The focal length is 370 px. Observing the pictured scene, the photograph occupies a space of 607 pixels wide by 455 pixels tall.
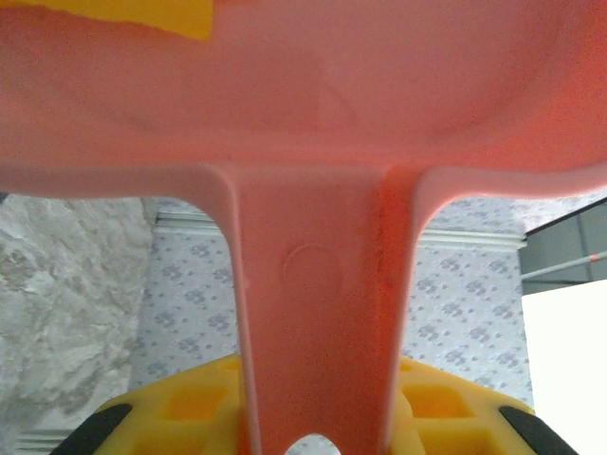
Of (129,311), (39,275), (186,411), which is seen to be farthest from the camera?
(129,311)

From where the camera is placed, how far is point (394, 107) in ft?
0.267

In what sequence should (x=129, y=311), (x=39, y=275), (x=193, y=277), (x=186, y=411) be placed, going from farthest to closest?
(x=193, y=277) > (x=129, y=311) > (x=39, y=275) > (x=186, y=411)

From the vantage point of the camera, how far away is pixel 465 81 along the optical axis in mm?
81

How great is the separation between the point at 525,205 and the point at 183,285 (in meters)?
0.817

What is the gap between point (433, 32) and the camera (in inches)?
3.14

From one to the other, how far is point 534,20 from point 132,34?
0.278ft

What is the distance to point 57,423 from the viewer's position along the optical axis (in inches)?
21.38

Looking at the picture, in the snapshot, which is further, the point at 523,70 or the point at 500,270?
the point at 500,270

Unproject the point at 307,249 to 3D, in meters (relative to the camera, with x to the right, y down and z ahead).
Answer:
(0.000, 0.003, 0.053)

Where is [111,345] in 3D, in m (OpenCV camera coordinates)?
(-0.371, 0.221, 0.696)

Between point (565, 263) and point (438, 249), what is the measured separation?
7.554 feet

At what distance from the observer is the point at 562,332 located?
5.844 ft

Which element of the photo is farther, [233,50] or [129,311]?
[129,311]

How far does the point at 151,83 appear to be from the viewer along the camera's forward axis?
7.8 centimetres

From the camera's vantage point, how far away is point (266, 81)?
8.0cm

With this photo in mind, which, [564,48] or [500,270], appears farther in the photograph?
[500,270]

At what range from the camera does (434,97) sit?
0.266ft

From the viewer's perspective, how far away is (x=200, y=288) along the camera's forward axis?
36.25 inches

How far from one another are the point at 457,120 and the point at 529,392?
3.349 ft

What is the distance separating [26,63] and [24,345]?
52.9 centimetres

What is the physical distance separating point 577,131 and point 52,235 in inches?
23.50

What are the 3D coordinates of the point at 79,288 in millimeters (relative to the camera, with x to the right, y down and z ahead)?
(-361, 95, 581)
